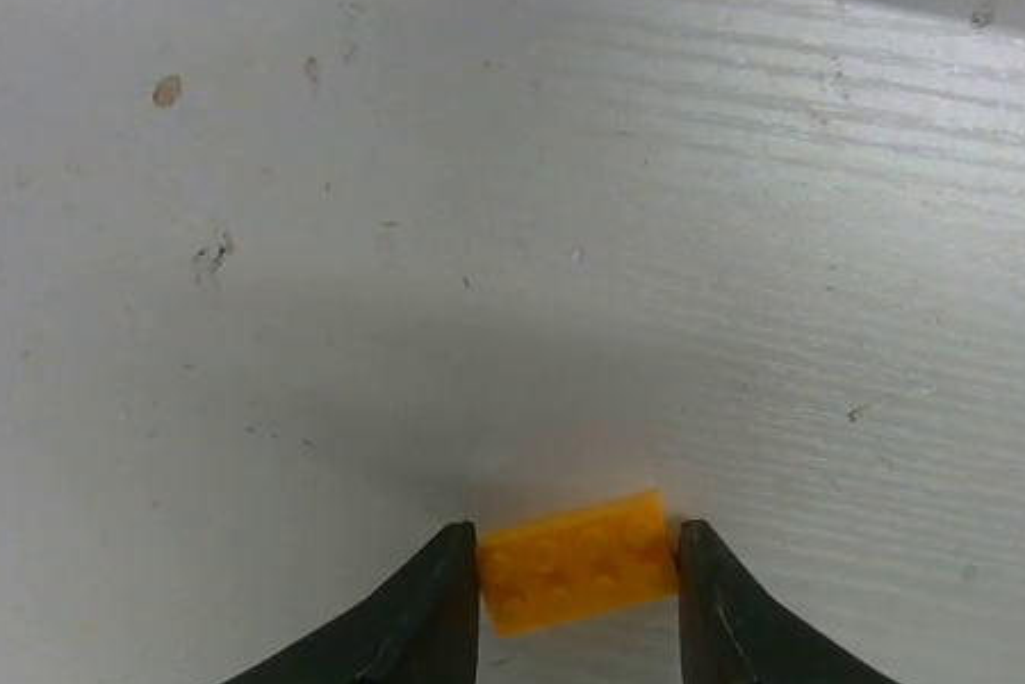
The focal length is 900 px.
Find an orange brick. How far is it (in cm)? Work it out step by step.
Pixel: (600, 557)
Opposite edges: (563, 513), (589, 617)
Size in pixels = sqrt((589 - 563)^2 + (617 - 513)^2) = 107 px
Physical size ≈ 1.8 cm
Depth = focal length * physical size / size in pixels = 900 * 1.8 / 107 = 15.1 cm
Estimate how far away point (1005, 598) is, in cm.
15.1
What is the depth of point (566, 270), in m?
0.146
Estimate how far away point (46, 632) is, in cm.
16.4
